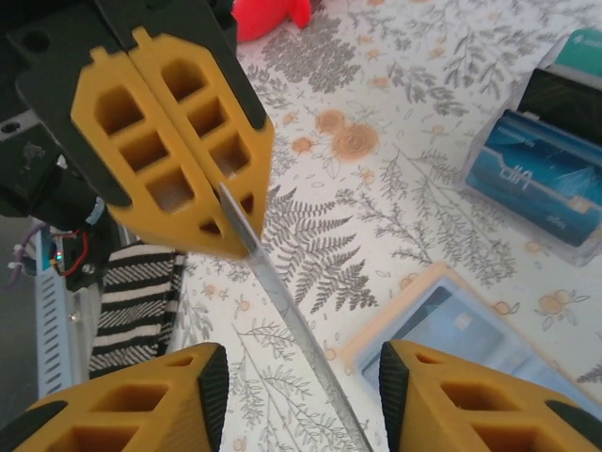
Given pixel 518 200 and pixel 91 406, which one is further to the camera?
pixel 518 200

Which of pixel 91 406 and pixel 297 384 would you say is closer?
pixel 91 406

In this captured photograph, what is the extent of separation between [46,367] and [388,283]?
0.352 metres

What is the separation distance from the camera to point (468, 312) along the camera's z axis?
0.830ft

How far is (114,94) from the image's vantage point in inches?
3.67

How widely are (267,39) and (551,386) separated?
482mm

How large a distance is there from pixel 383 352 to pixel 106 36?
0.105 metres

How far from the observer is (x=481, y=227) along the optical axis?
0.289 m

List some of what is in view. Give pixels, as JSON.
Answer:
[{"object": "credit card", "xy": [282, 299]}]

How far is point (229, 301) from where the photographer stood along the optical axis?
0.336 meters

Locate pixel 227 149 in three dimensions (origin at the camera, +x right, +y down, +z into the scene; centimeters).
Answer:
(-2.2, -2.2, 10.9)

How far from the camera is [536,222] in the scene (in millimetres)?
266

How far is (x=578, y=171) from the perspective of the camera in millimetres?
238

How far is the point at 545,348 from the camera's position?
0.787 feet

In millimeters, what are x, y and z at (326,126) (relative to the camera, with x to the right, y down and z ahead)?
(26, -103, 390)

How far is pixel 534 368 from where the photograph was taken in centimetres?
22.8

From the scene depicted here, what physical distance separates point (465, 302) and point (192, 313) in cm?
23.4
